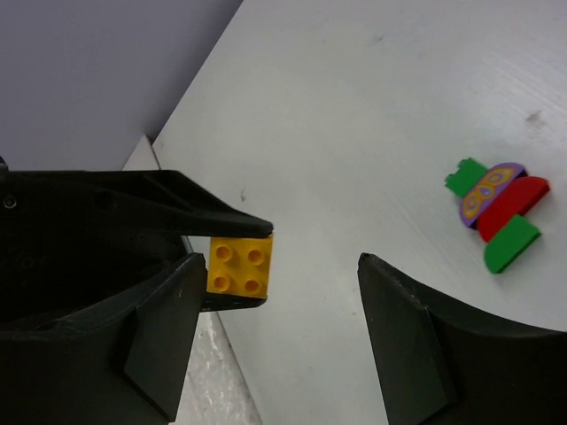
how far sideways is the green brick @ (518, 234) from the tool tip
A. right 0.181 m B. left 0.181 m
A.

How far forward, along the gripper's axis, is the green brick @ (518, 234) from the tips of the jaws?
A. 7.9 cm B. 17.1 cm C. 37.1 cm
A.

